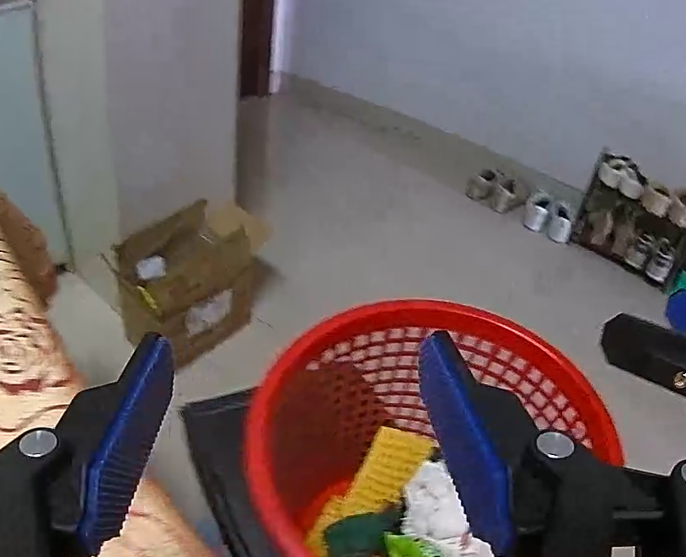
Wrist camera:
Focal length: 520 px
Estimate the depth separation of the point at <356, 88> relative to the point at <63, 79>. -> Approximately 130 centimeters.
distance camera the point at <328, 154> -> Approximately 191 centimeters.
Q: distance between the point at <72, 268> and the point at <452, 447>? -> Approximately 134 centimeters.
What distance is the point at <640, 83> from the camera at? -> Approximately 144 centimeters.
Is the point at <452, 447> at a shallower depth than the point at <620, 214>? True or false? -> True.
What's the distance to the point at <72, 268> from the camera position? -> Approximately 122 centimeters.
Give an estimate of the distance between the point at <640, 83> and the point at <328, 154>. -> Approximately 117 centimeters.
